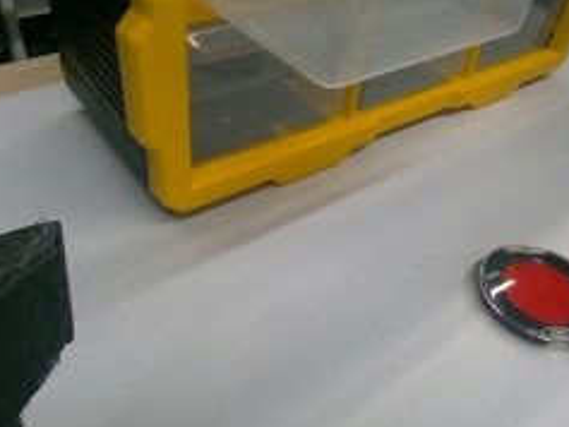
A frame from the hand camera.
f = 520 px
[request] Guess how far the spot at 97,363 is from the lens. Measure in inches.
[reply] The estimated depth of the spot at 97,363 from the camera is 8.6 in.
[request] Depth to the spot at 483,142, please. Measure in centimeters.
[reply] The spot at 483,142 is at a depth of 37.5 cm.
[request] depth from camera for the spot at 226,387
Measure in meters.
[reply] The camera sees the spot at 226,387 at a depth of 0.215 m.
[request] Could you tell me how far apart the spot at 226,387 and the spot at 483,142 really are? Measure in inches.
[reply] The segment joining the spot at 226,387 and the spot at 483,142 has a length of 10.3 in.
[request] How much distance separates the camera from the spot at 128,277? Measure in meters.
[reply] The distance from the camera to the spot at 128,277 is 0.254 m.
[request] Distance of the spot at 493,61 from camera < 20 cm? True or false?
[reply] false
